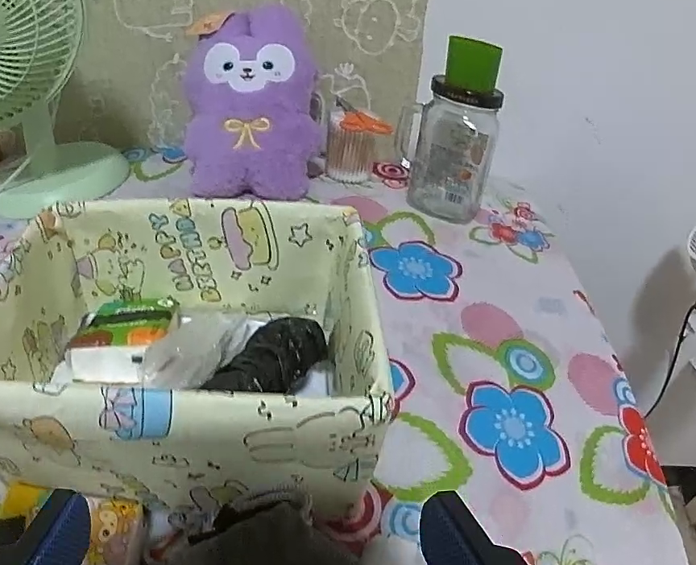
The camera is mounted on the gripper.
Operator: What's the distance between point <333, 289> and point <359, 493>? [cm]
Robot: about 12.5 centimeters
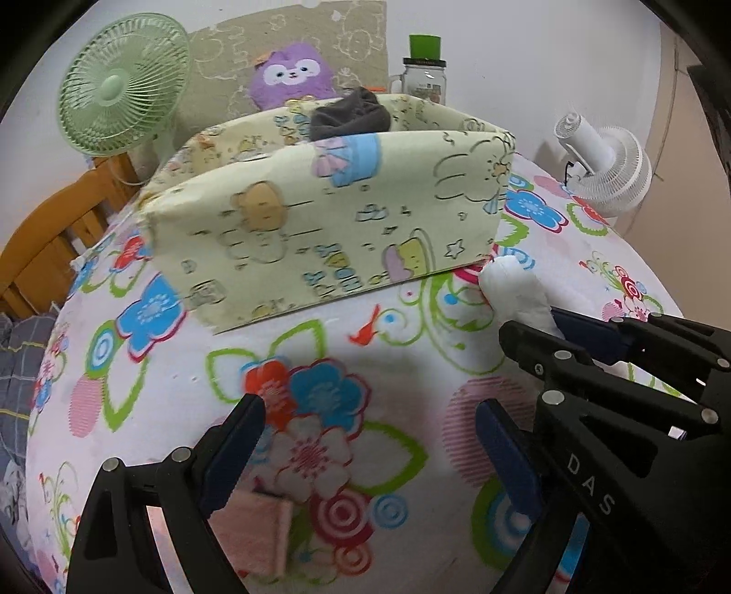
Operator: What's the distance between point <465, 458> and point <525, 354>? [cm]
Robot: about 5.6 centimeters
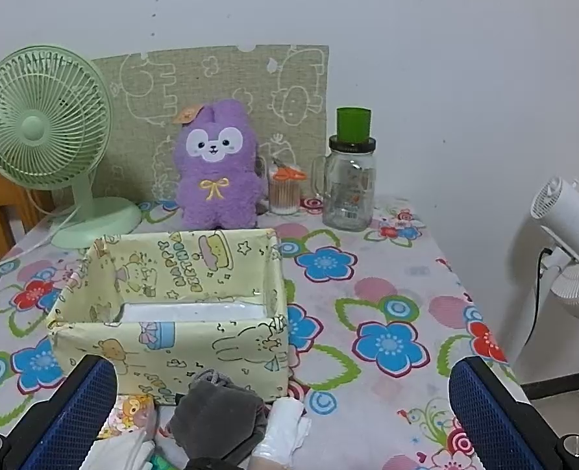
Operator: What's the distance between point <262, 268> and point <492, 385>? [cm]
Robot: about 35.0 centimeters
